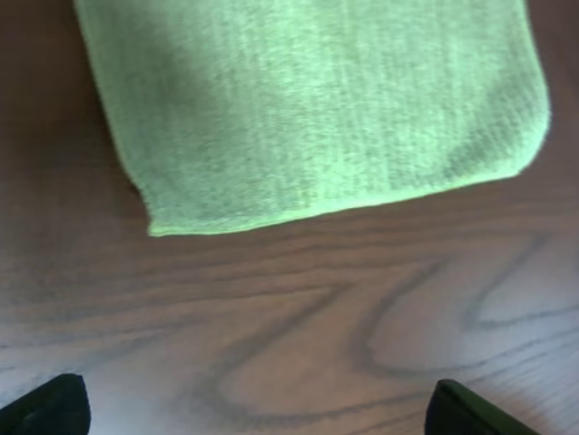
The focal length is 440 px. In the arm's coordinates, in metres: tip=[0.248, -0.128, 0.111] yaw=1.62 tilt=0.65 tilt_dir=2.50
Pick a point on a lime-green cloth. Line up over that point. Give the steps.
Lime-green cloth: pixel (300, 108)
Going straight down, the gripper lands at: (137, 322)
Offset right in the image ~ 0.082 m
Offset up in the image ~ 0.110 m
Image right, in the arm's axes = (cos(yaw), sin(yaw)) = (cos(1.62), sin(1.62)) = (-0.049, 0.999)
Image up, in the arm's axes = (-sin(yaw), cos(yaw)) = (-0.999, -0.049)
Move = offset right * image right + offset up * image up = 0.082 * (-0.049, 0.999) + 0.110 * (-0.999, -0.049) = (-0.114, 0.077) m
New position = tip + move = (0.248, -0.128) + (-0.114, 0.077) = (0.134, -0.051) m
Distance to move = sqrt((-0.114)**2 + 0.077**2) = 0.138 m
Lined up before moving (within 0.02 m)? 0.138 >= 0.02, so no
